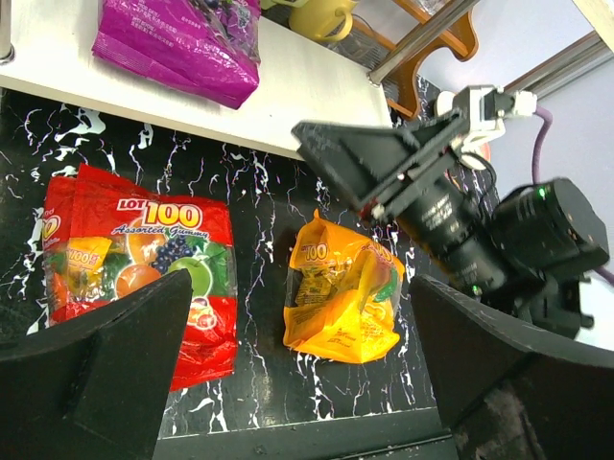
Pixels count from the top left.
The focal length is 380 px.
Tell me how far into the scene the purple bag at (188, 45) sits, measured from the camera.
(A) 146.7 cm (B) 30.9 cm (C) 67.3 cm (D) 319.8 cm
B

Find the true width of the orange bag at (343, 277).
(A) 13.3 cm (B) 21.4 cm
A

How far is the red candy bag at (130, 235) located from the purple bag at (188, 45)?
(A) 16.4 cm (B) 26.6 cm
A

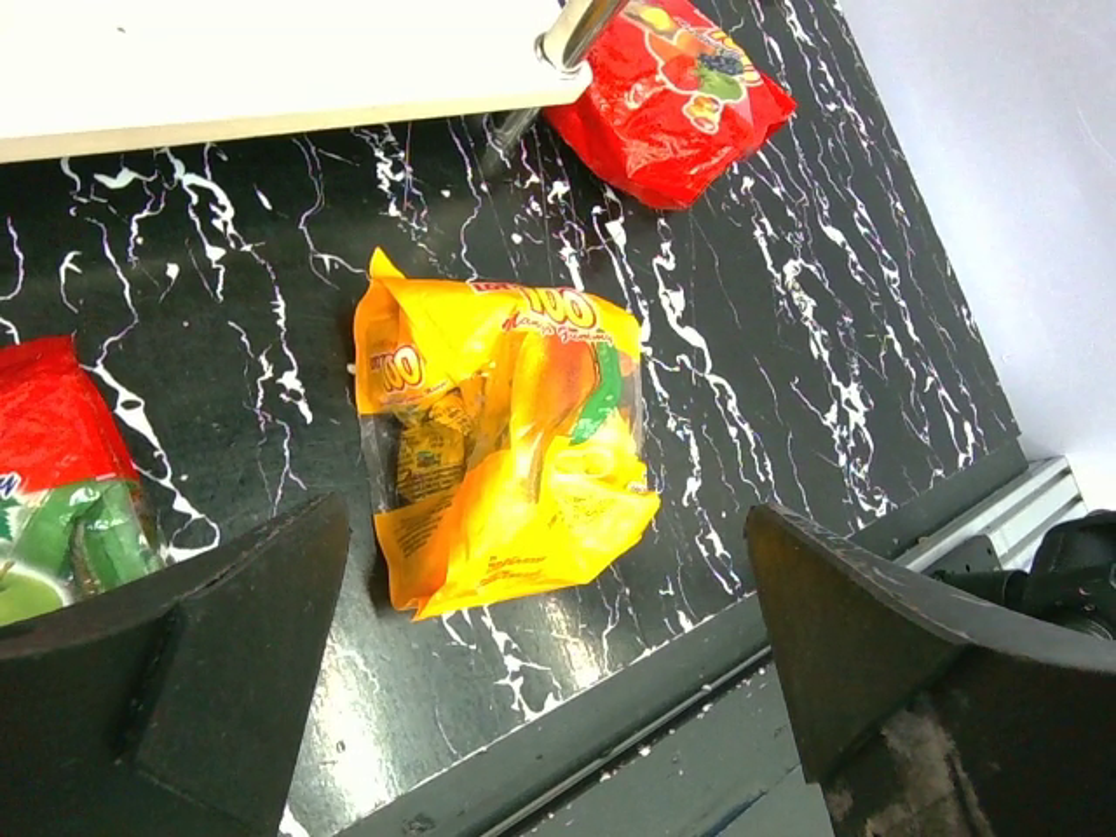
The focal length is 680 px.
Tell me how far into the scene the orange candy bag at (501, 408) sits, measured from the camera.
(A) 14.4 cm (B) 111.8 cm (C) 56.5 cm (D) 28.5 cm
D

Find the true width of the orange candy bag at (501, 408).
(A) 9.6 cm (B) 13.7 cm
B

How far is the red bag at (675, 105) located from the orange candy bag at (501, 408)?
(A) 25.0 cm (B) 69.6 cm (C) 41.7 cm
A

